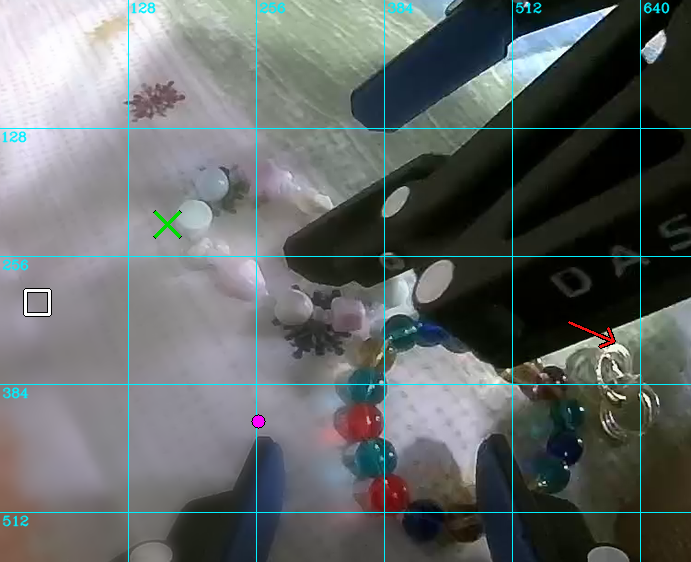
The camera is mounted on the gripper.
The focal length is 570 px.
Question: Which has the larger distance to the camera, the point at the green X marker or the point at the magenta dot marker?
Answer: the point at the green X marker

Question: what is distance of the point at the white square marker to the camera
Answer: 14.3 centimeters

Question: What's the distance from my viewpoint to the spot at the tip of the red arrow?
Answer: 15.3 centimeters

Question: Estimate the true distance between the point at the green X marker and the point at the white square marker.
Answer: 4.5 centimeters

